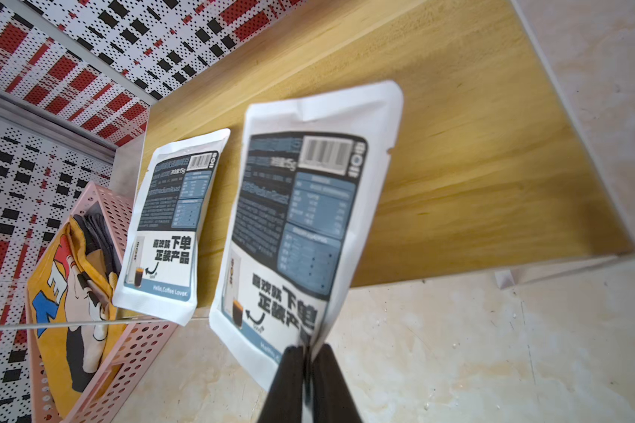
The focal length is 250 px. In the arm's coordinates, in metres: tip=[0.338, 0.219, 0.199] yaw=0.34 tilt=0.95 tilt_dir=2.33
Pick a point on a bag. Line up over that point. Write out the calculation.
Bag: at (319, 143)
Going straight down, the gripper lands at: (399, 343)
Gap right in the picture: about 0.016 m, after correcting for the viewing angle (in raw pixels, the point is left of the landing spot)
Gap up in the picture: about 0.077 m
Picture right, in the arm's axes = (cos(yaw), sin(yaw)) = (cos(0.34), sin(0.34)) = (0.943, 0.333)
Picture up, in the arm's axes = (-sin(yaw), cos(yaw)) = (-0.333, 0.943)
Move = gap right * picture right + gap up * picture up = 0.016 * (0.943, 0.333) + 0.077 * (-0.333, 0.943) = (-0.011, 0.078) m
New position = tip + move = (0.338, 0.219) + (-0.011, 0.078) = (0.327, 0.297) m
Distance to move = sqrt((-0.011)^2 + 0.078^2) = 0.079 m
Lined up already (within 0.02 m)? 0.079 >= 0.02, so no
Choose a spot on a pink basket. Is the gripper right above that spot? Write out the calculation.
Pink basket: at (138, 345)
Going straight down, the gripper lands at: (399, 343)
Gap right in the picture: about -0.345 m
Gap up in the picture: about -0.014 m
Picture right, in the arm's axes = (cos(yaw), sin(yaw)) = (cos(0.34), sin(0.34)) = (0.943, 0.333)
Picture up, in the arm's axes = (-sin(yaw), cos(yaw)) = (-0.333, 0.943)
Move = gap right * picture right + gap up * picture up = -0.345 * (0.943, 0.333) + (-0.014) * (-0.333, 0.943) = (-0.321, -0.128) m
New position = tip + move = (0.338, 0.219) + (-0.321, -0.128) = (0.017, 0.091) m
Distance to move = sqrt((-0.321)^2 + (-0.128)^2) = 0.346 m
Lined up (within 0.02 m)? 0.346 >= 0.02, so no
